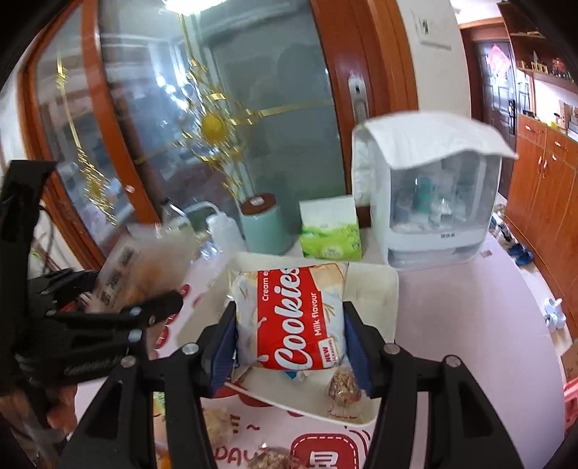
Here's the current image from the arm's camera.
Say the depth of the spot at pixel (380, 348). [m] ~0.072 m
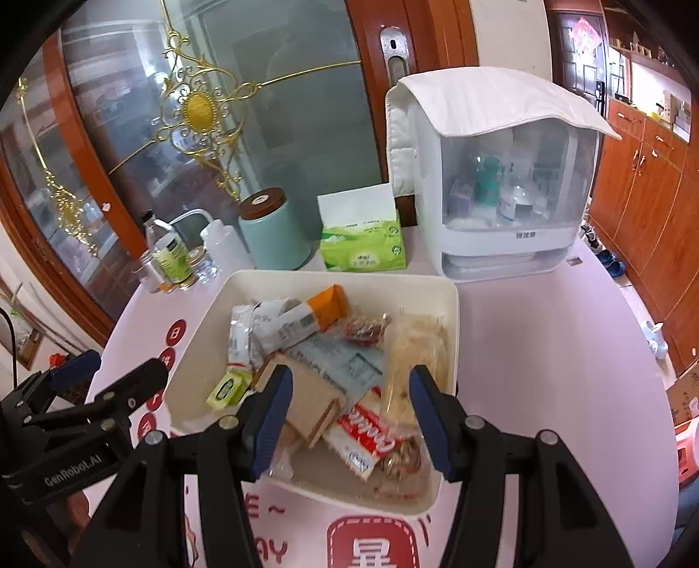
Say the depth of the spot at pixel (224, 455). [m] ~0.063 m
